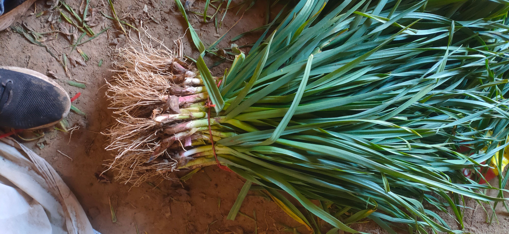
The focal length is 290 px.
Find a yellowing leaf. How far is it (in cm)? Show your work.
Pixel: (289, 211)
Endpoints: (267, 193), (311, 230)
Apparent span = √((311 - 267)² + (230 - 193)²) = 57 px
Actual span ≈ 10.0 cm
Depth = focal length × actual span / apparent span = 290 × 10.0 / 57 = 50.9 cm
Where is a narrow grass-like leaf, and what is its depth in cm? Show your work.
Pixel: (239, 201)
Endpoints: (229, 219), (249, 181)
Apparent span = √((249 - 229)² + (219 - 181)²) = 43 px
Actual span ≈ 7.0 cm
Depth = focal length × actual span / apparent span = 290 × 7.0 / 43 = 47.2 cm
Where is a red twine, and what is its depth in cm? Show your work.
Pixel: (212, 139)
Endpoints: (206, 100), (223, 169)
Apparent span = √((223 - 206)² + (169 - 100)²) = 71 px
Actual span ≈ 10.5 cm
Depth = focal length × actual span / apparent span = 290 × 10.5 / 71 = 42.9 cm
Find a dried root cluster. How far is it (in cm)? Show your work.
Pixel: (153, 112)
Endpoints: (148, 178), (159, 45)
Apparent span = √((159 - 148)² + (178 - 45)²) = 133 px
Actual span ≈ 20.4 cm
Depth = focal length × actual span / apparent span = 290 × 20.4 / 133 = 44.5 cm
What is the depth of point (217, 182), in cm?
54.6
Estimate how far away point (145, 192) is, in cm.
53.4
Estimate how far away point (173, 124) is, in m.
0.433
